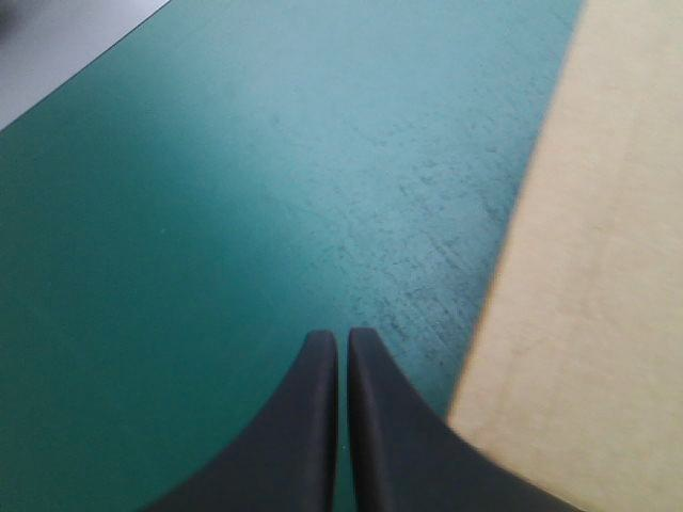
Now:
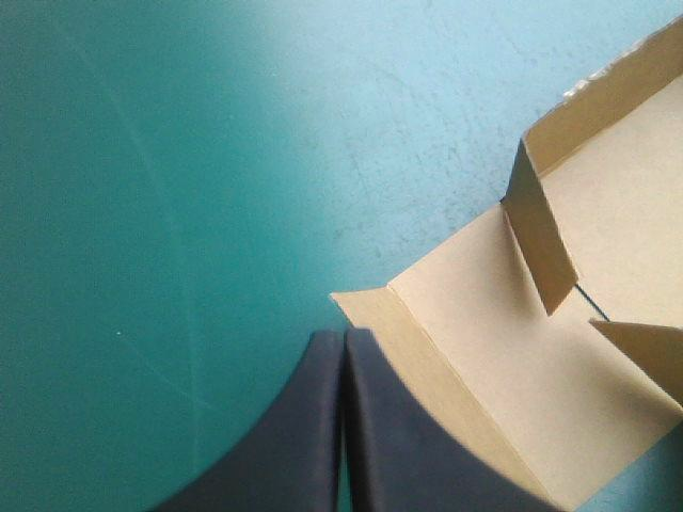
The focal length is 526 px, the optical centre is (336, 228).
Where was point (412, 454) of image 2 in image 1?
on the gripper
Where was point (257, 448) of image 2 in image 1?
on the gripper
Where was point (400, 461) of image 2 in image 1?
on the gripper
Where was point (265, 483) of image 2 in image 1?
on the gripper
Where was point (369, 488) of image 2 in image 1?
on the gripper
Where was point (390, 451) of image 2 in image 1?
on the gripper
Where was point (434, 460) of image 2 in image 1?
on the gripper
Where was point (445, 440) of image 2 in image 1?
on the gripper
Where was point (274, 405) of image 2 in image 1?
on the gripper
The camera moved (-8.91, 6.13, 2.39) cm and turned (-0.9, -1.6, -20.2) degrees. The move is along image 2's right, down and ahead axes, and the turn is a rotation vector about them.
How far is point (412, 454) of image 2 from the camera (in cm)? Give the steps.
Same point in image 1: it moves with the camera, so can't triangulate
Estimated depth ≈ 7.0 cm
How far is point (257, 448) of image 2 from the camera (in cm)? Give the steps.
Same point in image 1: it moves with the camera, so can't triangulate
Estimated depth ≈ 7.2 cm
